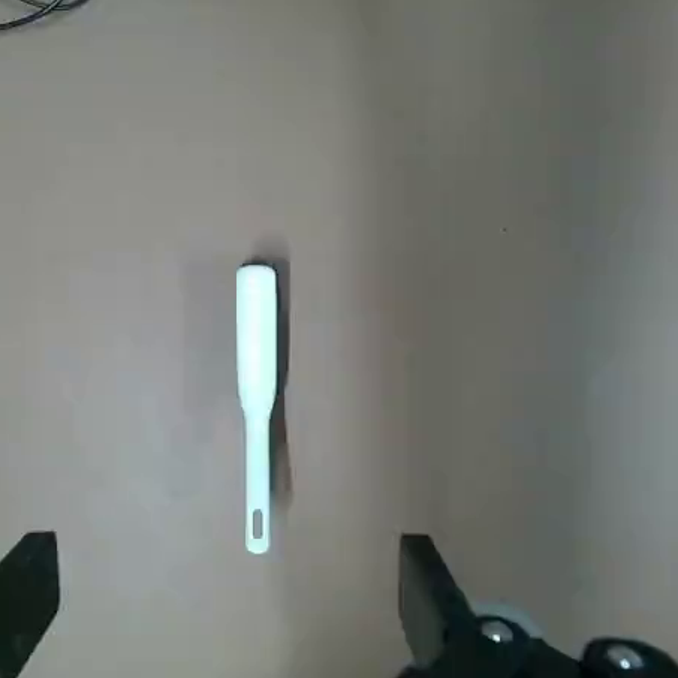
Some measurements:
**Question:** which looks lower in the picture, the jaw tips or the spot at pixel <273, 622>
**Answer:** The spot at pixel <273, 622>.

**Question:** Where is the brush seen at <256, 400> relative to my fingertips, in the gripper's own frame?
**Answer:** Left 0.5 centimetres, down 4.5 centimetres, forward 40.7 centimetres.

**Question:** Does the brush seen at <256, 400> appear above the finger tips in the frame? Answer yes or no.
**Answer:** Yes.

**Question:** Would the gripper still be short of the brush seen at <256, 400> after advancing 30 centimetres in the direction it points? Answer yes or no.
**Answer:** Yes.

